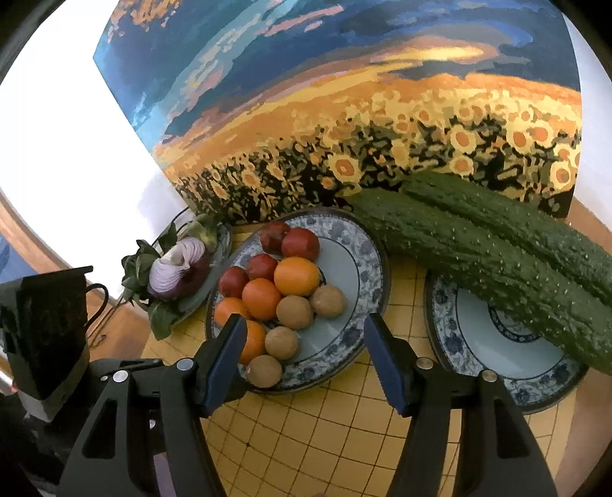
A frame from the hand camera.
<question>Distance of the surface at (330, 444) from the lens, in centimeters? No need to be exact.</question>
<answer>12cm or so.</answer>
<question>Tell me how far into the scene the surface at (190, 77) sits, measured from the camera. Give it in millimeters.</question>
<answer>Close to 161mm.</answer>
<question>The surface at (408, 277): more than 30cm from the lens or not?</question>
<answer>No.</answer>
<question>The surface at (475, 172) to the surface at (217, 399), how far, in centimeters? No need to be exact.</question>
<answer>Close to 21cm.</answer>
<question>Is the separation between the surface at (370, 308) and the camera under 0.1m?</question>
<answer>No.</answer>
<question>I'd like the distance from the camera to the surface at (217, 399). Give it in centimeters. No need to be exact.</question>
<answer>The surface at (217, 399) sits about 7cm away.</answer>
